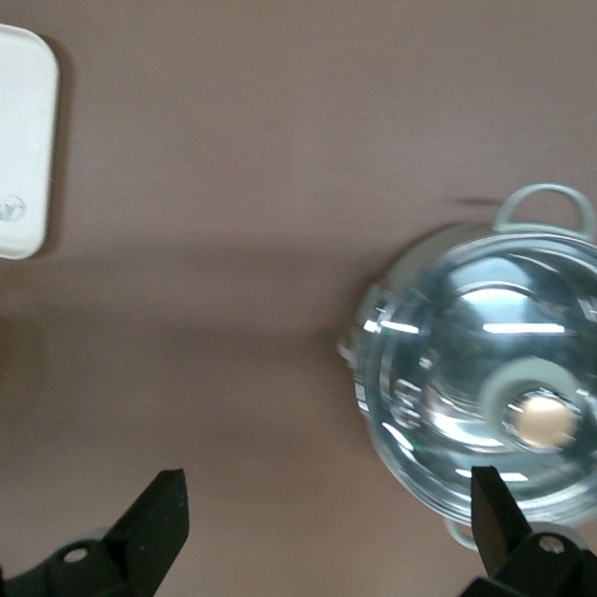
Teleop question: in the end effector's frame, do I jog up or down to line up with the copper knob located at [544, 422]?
down
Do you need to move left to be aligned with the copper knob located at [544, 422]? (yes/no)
no
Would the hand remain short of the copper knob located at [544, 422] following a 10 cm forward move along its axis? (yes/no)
yes
